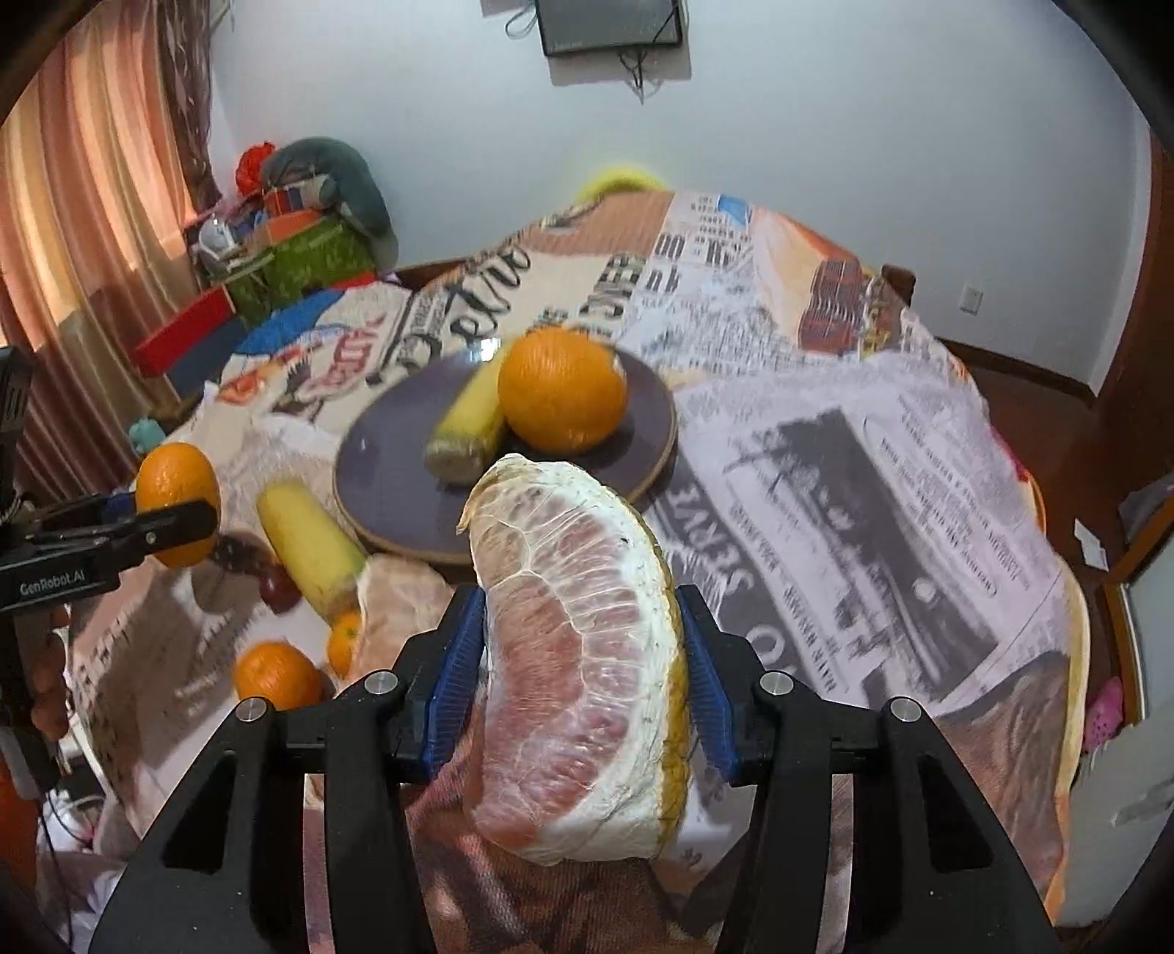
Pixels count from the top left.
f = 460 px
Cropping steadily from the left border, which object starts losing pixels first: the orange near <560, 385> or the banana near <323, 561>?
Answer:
the banana
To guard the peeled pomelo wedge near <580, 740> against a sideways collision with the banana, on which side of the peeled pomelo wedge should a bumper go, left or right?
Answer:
left
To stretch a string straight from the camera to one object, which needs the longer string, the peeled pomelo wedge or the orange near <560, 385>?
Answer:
the orange
